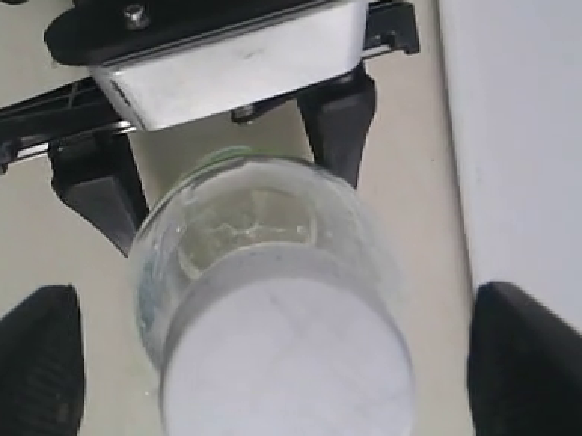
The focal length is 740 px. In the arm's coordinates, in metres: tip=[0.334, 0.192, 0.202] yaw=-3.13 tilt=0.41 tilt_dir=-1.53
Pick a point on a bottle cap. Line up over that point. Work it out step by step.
Bottle cap: pixel (288, 405)
Where the gripper would land: (280, 341)
Offset right in the picture ≈ 0.001 m
Offset up in the picture ≈ -0.006 m
Picture right, in the arm's axes = (cos(yaw), sin(yaw)) = (cos(-3.13), sin(-3.13)) = (-1.000, -0.012)
Picture up, in the arm's axes = (-sin(yaw), cos(yaw)) = (0.012, -1.000)
Move = offset right · picture right + offset up · picture up = 0.001 · (-1.000, -0.012) + (-0.006) · (0.012, -1.000) = (-0.001, 0.006) m
Goal = tip + move = (0.334, 0.192) + (-0.001, 0.006) = (0.333, 0.198) m
Distance to move = √((-0.001)² + 0.006²) = 0.006 m
Lined up before the move (within 0.02 m)? 0.006 < 0.02, so yes
